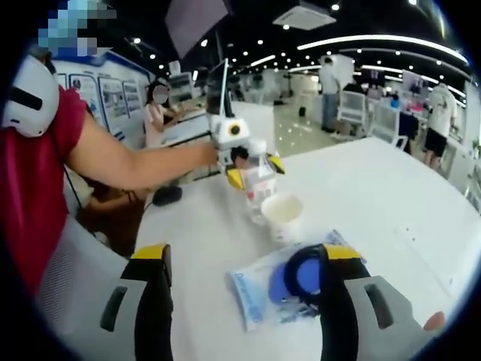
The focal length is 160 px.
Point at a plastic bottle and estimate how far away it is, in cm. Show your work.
Location: (259, 176)
Opposite edges: (244, 181), (275, 183)
Size in the image = √((275 − 244)² + (183 − 181)²) = 31 px
Real size ≈ 5.6 cm
Depth = focal length × real size ÷ size in the image = 160 × 5.6 ÷ 31 = 28.9 cm
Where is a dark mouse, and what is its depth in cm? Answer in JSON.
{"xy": [169, 195], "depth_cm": 43.0}
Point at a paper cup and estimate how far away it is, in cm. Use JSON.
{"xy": [281, 210], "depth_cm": 25.3}
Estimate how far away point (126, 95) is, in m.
2.31
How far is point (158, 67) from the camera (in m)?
3.46
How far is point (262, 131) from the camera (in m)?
1.93
